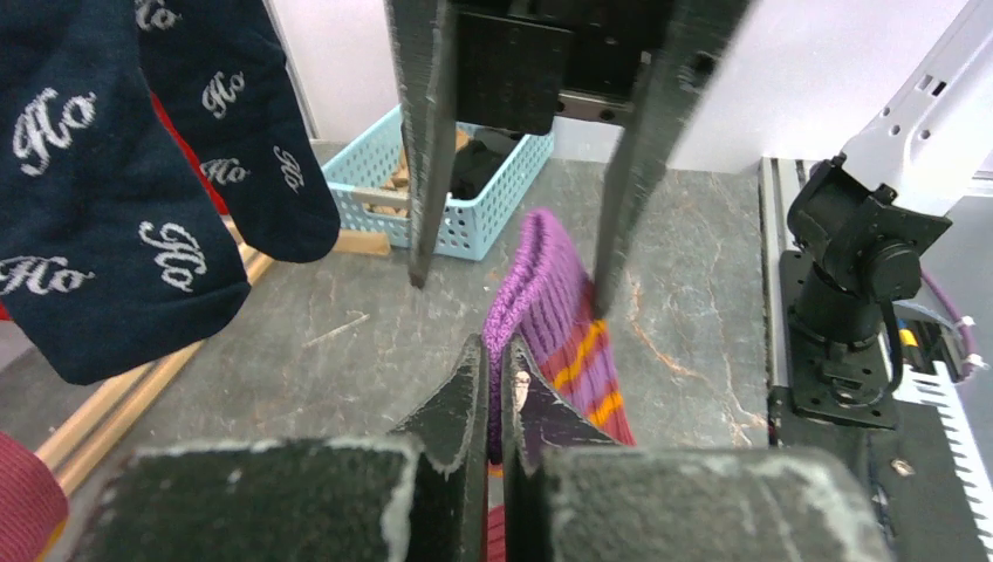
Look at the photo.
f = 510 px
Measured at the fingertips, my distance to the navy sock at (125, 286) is 0.148 m.
